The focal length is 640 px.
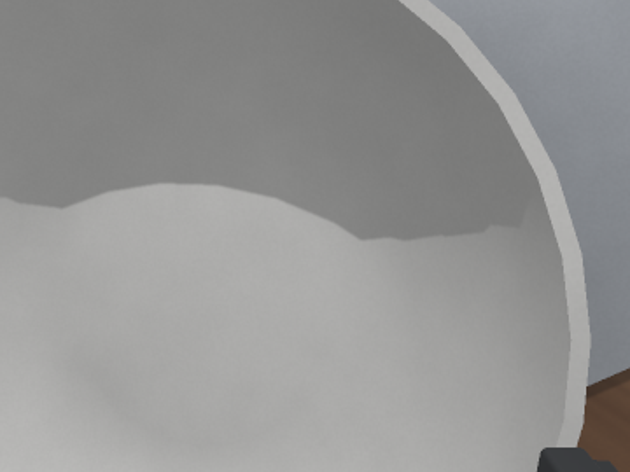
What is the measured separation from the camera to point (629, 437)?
0.146m

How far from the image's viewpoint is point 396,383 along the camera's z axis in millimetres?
145

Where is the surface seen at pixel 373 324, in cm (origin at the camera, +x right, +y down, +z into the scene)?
(1.3, 2.1, 14.9)

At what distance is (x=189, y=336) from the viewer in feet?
0.517

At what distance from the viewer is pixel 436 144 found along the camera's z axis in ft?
0.423

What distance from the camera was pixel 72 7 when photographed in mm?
138

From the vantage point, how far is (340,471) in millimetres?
149

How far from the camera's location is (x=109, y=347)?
0.532 feet

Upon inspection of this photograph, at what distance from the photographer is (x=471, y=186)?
0.126m

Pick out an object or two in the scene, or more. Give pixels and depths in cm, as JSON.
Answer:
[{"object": "bowl", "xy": [207, 306], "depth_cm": 15.6}]
